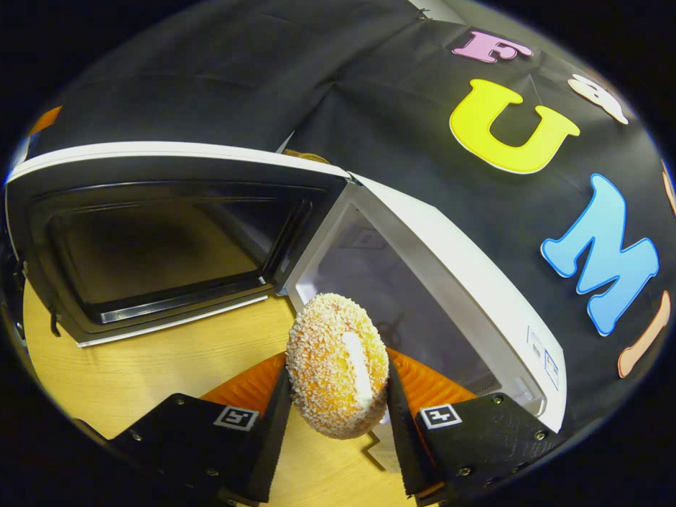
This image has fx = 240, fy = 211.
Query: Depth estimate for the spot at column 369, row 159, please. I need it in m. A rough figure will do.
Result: approx. 0.68 meters
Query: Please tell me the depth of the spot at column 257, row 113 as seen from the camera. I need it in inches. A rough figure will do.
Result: approx. 30 inches
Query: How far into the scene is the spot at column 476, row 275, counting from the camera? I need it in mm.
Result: approx. 211 millimeters
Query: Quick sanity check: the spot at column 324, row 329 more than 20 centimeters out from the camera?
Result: no
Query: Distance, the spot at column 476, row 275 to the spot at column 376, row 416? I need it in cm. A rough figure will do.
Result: approx. 19 centimeters
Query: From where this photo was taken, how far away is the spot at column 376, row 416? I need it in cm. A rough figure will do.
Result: approx. 9 centimeters
